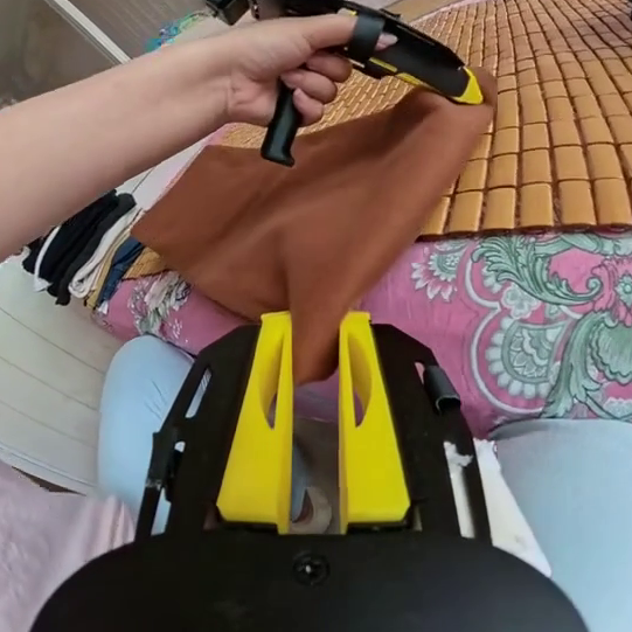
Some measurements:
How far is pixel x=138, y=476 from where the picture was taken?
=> 44.4 cm.
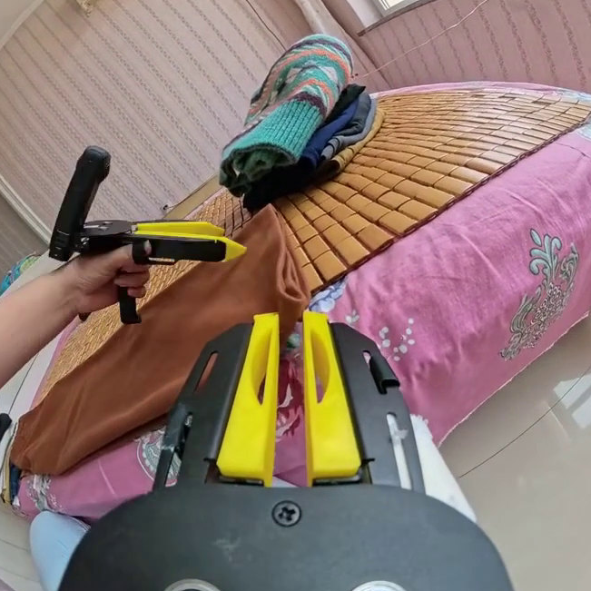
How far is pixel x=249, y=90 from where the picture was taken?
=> 169.1 cm.
